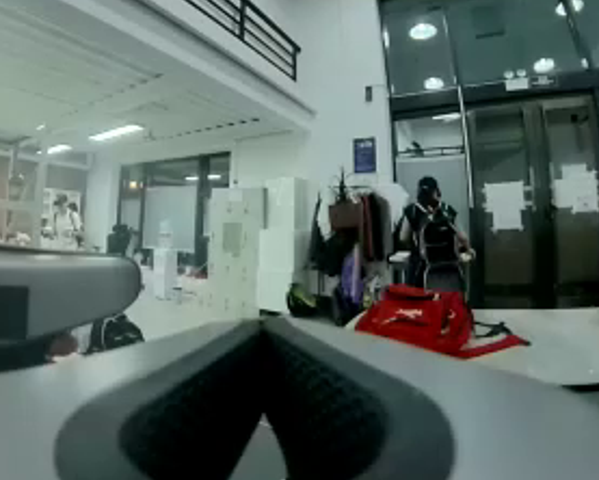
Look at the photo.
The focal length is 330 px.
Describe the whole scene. This is an indoor space with white walls, a raised level with a black railing, and tall dark-framed glass doors on the right. A person wearing a backpack stands near the doors, beside a rack of hanging clothes and some white cabinets. The dark gripper fingers fill the bottom of the view, and a bag rests on a white table just beyond them.
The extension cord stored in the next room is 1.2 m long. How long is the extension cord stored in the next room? 1.2 m
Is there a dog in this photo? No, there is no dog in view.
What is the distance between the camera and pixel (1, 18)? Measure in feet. approx. 5.3 feet
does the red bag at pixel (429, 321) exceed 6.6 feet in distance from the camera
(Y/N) N
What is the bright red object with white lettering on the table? It is a red bag.
